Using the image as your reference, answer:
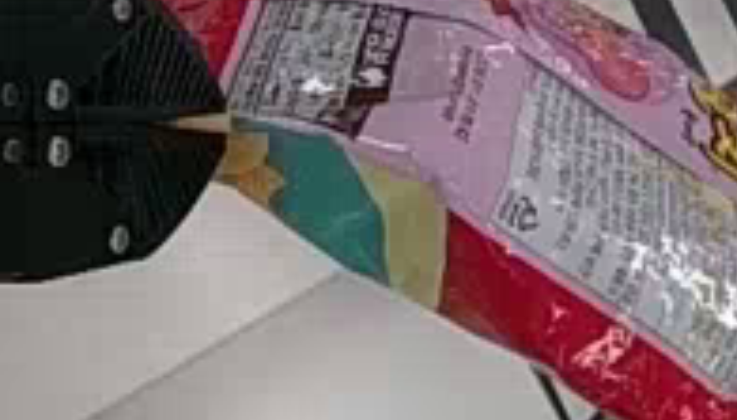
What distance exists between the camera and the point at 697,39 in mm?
2861

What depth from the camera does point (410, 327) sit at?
0.488 metres

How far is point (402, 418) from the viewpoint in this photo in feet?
1.524

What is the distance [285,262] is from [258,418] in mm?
72

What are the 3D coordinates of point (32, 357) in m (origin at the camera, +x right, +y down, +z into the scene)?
(-0.121, 0.052, 0.325)

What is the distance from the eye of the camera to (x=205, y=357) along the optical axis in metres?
0.395

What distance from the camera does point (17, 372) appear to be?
1.047 ft

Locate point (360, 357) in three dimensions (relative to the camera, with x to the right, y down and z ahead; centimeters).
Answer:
(-0.2, 7.8, 45.6)

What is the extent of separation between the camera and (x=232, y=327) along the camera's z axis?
14.96 inches

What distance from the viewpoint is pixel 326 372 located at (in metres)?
0.439

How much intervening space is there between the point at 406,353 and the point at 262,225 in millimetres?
126

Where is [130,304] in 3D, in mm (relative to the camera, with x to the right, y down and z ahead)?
(-95, 37, 354)

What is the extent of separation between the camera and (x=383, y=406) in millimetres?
457

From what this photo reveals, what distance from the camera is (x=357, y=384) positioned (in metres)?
0.449

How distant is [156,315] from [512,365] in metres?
0.262
